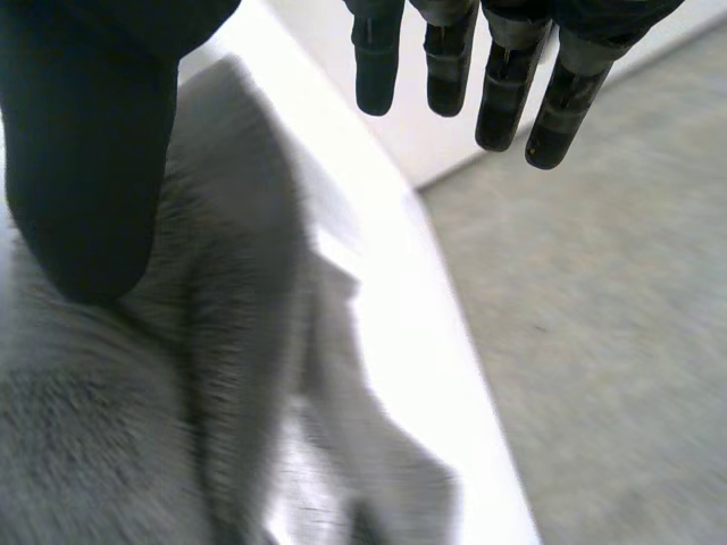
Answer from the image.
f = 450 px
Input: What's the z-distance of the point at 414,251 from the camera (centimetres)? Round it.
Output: 66
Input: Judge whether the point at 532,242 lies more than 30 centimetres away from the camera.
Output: Yes.
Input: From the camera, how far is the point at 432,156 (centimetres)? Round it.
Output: 81
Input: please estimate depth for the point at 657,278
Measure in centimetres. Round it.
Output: 58
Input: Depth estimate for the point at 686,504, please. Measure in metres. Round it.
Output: 0.47
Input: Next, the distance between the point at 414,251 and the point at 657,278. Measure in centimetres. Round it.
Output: 32
